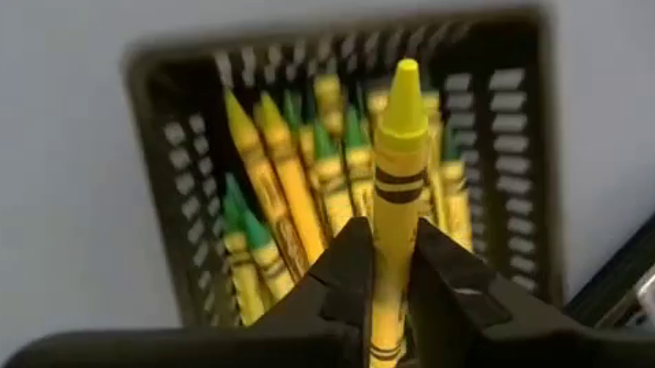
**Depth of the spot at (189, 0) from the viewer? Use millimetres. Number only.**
147

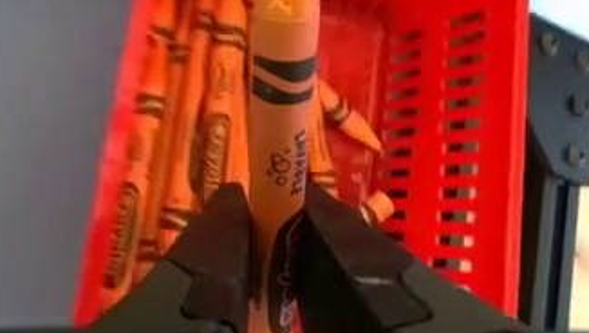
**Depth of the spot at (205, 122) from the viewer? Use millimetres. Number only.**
166

